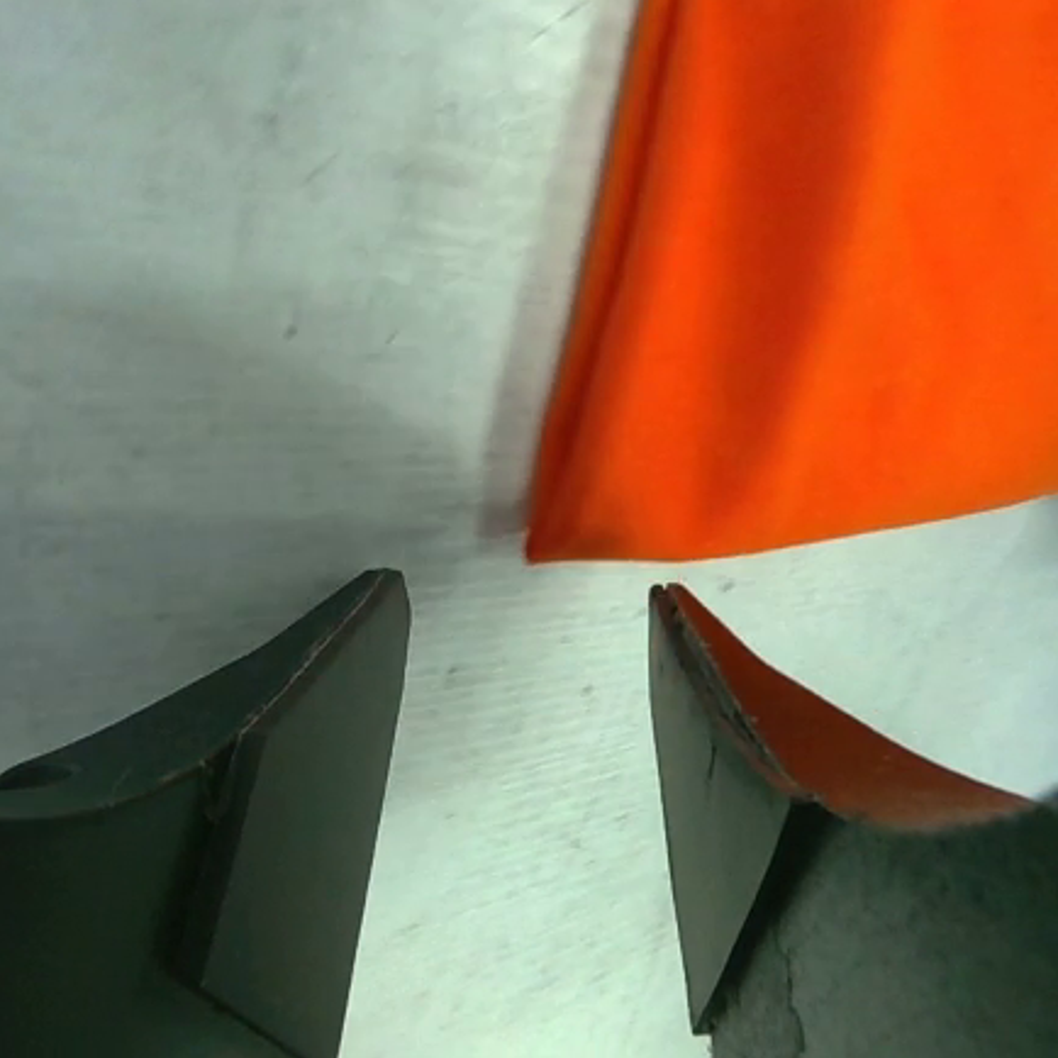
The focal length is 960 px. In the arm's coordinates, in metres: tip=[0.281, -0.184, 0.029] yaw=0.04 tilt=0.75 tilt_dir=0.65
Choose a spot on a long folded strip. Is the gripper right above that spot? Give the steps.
Long folded strip: pixel (927, 215)
Where the gripper would land: (472, 553)
Error right in the image ≈ 0.097 m
Error up in the image ≈ 0.045 m
Image right, in the arm's axes = (cos(yaw), sin(yaw)) = (cos(0.04), sin(0.04)) = (0.999, 0.040)
Image up, in the arm's axes = (-sin(yaw), cos(yaw)) = (-0.040, 0.999)
Move = error right × image right + error up × image up = 0.097 × (0.999, 0.040) + 0.045 × (-0.040, 0.999) = (0.095, 0.049) m
Goal = tip + move = (0.281, -0.184) + (0.095, 0.049) = (0.376, -0.135) m
Distance to move = √(0.095² + 0.049²) = 0.107 m
Lined up (within 0.02 m)? 0.107 ≥ 0.02, so no
